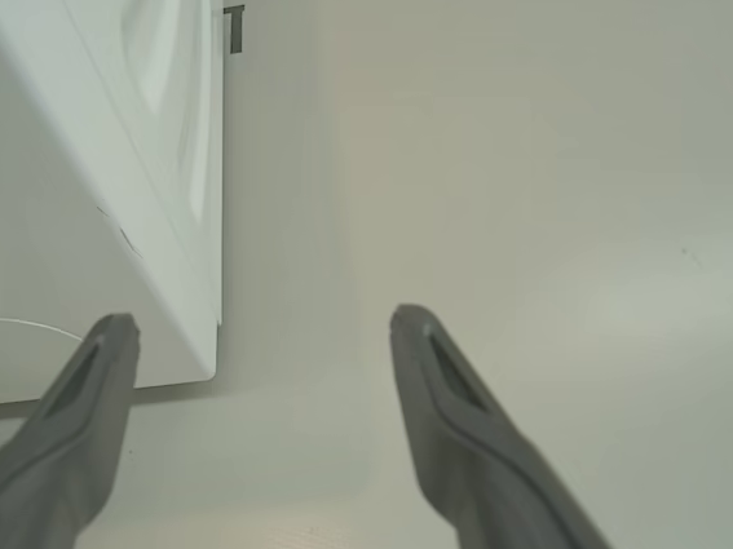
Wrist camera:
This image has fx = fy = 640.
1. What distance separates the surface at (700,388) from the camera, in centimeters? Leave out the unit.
39.7
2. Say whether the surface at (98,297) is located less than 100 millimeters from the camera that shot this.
No.
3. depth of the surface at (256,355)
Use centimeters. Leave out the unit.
42.1
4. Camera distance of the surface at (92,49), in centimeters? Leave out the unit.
23.2
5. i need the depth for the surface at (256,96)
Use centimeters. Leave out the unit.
55.6
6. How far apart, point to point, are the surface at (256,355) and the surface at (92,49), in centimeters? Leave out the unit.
23.8
